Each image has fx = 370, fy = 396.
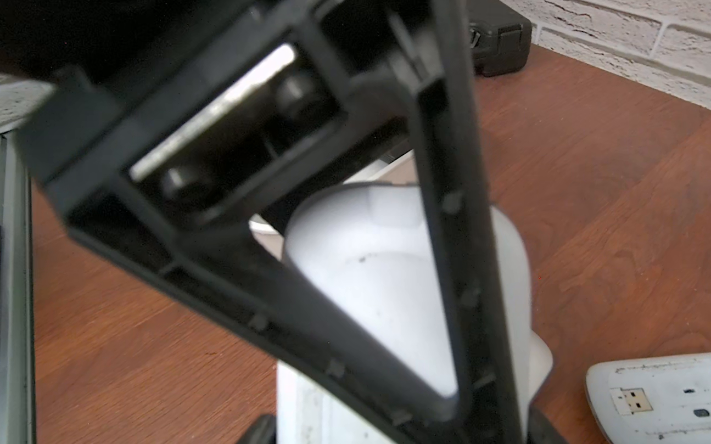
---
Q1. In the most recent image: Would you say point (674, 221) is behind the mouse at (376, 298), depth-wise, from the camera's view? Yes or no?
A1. yes

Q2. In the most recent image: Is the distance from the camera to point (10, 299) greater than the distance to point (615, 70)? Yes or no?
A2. no

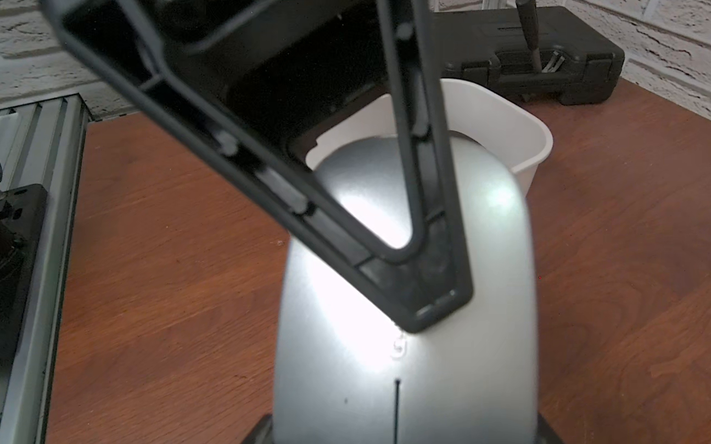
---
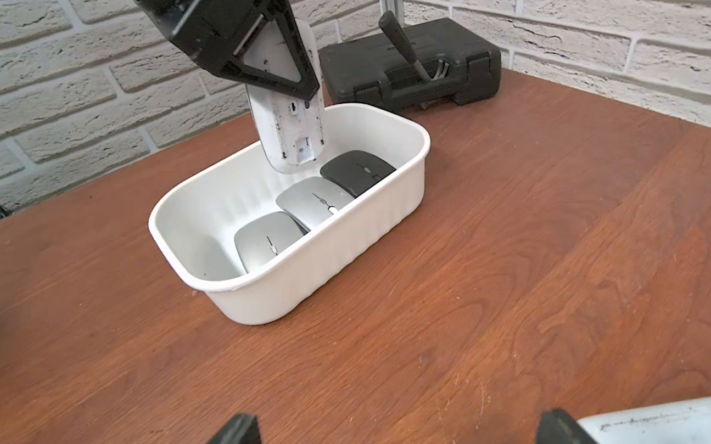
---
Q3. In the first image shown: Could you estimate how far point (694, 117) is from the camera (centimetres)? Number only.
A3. 38.3

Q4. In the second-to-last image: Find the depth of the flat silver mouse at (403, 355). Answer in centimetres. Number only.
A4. 7.3

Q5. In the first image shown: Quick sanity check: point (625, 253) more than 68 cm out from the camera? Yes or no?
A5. no

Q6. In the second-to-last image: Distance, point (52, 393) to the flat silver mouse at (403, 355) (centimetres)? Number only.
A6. 28.9

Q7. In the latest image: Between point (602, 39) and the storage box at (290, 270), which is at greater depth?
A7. point (602, 39)

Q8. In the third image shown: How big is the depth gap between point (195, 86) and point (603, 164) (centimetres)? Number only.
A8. 29.4

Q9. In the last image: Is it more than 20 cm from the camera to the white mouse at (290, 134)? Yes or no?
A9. yes

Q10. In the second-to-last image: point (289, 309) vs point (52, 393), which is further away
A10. point (52, 393)

